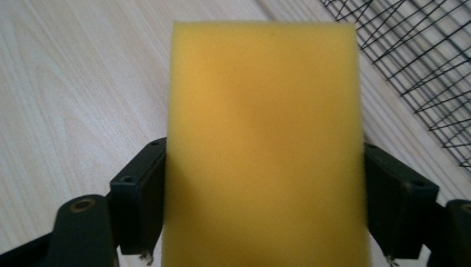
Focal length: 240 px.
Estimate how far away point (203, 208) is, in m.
0.077
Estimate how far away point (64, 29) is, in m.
0.171
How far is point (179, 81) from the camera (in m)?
0.081
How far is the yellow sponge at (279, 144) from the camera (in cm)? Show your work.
Actual span ≈ 6.5 cm
Edge pixels: (168, 144), (361, 144)
Span in the image = 361 - 168 = 193 px
Depth = focal length * actual span / span in the image = 240 * 6.5 / 193 = 8.1 cm
